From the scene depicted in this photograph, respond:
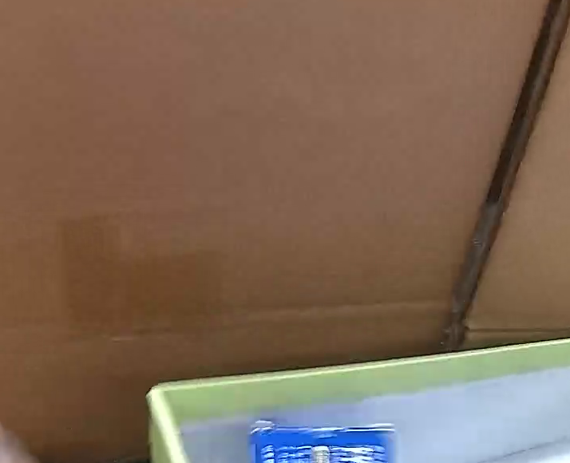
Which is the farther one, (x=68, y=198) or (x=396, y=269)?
(x=396, y=269)

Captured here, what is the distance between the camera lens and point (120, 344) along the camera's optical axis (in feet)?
0.829

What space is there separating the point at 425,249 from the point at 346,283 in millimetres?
39

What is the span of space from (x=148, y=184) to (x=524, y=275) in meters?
0.194

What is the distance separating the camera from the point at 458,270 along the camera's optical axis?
279mm

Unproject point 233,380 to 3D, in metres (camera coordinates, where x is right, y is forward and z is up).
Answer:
(-0.022, 0.236, -0.060)

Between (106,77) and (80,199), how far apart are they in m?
0.048

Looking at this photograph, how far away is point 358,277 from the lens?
0.874ft

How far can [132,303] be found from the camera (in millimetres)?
243

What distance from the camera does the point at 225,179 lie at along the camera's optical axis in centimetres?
22.5

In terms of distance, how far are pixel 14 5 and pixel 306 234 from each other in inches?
5.75

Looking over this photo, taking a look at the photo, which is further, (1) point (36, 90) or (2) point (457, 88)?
(2) point (457, 88)

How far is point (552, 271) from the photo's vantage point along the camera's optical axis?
0.296 m

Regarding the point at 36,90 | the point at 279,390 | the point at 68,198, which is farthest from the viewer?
the point at 279,390

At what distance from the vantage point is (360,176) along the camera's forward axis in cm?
23.8

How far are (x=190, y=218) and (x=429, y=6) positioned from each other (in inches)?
4.71

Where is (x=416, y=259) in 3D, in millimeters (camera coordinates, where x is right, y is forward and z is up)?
(60, 269, -12)

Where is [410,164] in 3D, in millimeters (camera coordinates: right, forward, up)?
(51, 240, 28)

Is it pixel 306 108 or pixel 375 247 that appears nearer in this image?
pixel 306 108

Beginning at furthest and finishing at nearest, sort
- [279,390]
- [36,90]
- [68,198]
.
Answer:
1. [279,390]
2. [68,198]
3. [36,90]

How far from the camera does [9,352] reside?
0.238 m

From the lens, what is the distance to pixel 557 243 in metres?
0.286

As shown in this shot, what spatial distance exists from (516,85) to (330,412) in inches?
6.45
